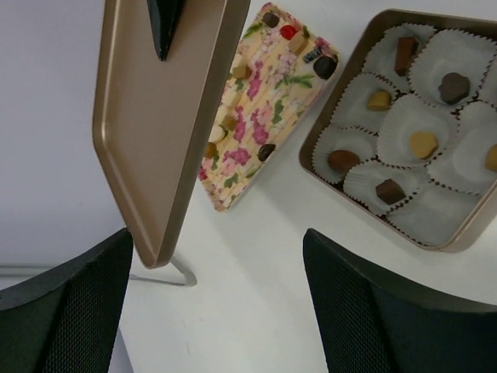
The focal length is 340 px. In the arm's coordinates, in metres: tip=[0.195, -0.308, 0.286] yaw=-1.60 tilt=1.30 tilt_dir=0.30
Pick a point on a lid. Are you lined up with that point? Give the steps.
Lid: at (155, 106)
Where the gripper would land, going straight down: (428, 263)
Error right in the image ~ -0.065 m
Error up in the image ~ 0.094 m
Image right, in the arm's axes = (cos(yaw), sin(yaw)) = (cos(-1.60), sin(-1.60)) = (-0.029, -1.000)
Image up, in the arm's axes = (-sin(yaw), cos(yaw)) = (1.000, -0.029)
Move = error right * image right + error up * image up = -0.065 * (-0.029, -1.000) + 0.094 * (1.000, -0.029) = (0.096, 0.062) m
Target = tip + move = (0.195, -0.308) + (0.096, 0.062) = (0.291, -0.246) m
Length of the move = sqrt(0.096**2 + 0.062**2) = 0.114 m
Lined up (within 0.02 m)? 0.114 >= 0.02, so no
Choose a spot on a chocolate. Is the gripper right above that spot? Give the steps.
Chocolate: at (454, 88)
Where the gripper would land, going straight down: (428, 263)
Error right in the image ~ 0.053 m
Error up in the image ~ 0.158 m
Image right, in the arm's axes = (cos(yaw), sin(yaw)) = (cos(-1.60), sin(-1.60)) = (-0.029, -1.000)
Image up, in the arm's axes = (-sin(yaw), cos(yaw)) = (1.000, -0.029)
Move = error right * image right + error up * image up = 0.053 * (-0.029, -1.000) + 0.158 * (1.000, -0.029) = (0.156, -0.058) m
Target = tip + move = (0.195, -0.308) + (0.156, -0.058) = (0.351, -0.366) m
Length of the move = sqrt(0.156**2 + (-0.058)**2) = 0.166 m
Lined up (within 0.02 m)? 0.166 >= 0.02, so no
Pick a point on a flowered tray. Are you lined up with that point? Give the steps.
Flowered tray: at (282, 86)
Where the gripper would land, going straight down: (428, 263)
Error right in the image ~ -0.156 m
Error up in the image ~ 0.267 m
Image right, in the arm's axes = (cos(yaw), sin(yaw)) = (cos(-1.60), sin(-1.60)) = (-0.029, -1.000)
Image up, in the arm's axes = (-sin(yaw), cos(yaw)) = (1.000, -0.029)
Move = error right * image right + error up * image up = -0.156 * (-0.029, -1.000) + 0.267 * (1.000, -0.029) = (0.272, 0.148) m
Target = tip + move = (0.195, -0.308) + (0.272, 0.148) = (0.467, -0.160) m
Length of the move = sqrt(0.272**2 + 0.148**2) = 0.310 m
Lined up (within 0.02 m)? 0.310 >= 0.02, so no
